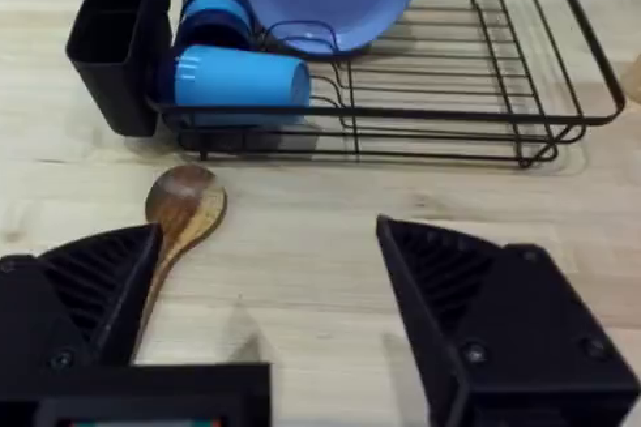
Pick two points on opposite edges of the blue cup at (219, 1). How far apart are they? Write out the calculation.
True size ~ 6.3 cm
Opposite edges: (183, 0), (247, 3)
Size in pixels = sqrt((247 - 183)**2 + (3 - 0)**2) = 64 px
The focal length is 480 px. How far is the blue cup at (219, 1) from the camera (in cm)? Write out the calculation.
Distance from the camera = focal length * true size / size in pixels = 480 * 6.3 / 64 = 47.2 cm
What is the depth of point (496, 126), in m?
0.490
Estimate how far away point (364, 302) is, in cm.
39.5
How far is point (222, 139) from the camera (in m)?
0.481
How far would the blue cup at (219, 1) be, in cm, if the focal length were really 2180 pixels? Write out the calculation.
Distance from the camera = focal length * true size / size in pixels = 2180 * 6.3 / 64 = 214.6 cm
